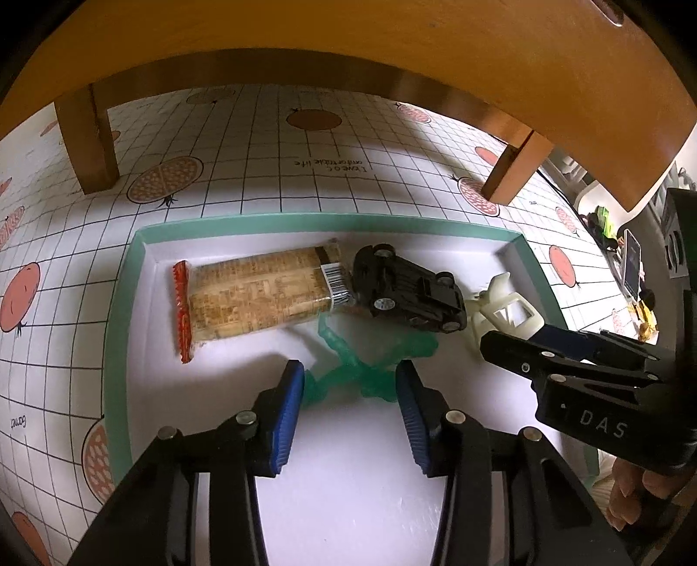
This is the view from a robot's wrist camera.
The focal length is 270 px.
Please report the distance between the lens and the surface at (352, 397). Measure in millimeters. Tell me briefly. Answer: Somewhere near 137 millimeters.
the depth at the black toy car seen at (404, 291)? Measure in millimeters. Answer in a sentence. Answer: I'd say 138 millimeters.
quick check: the white hair clip seen at (505, 309) or the wrapped biscuit pack seen at (257, 296) closer to cam? Answer in a sentence. Answer: The wrapped biscuit pack is closer.
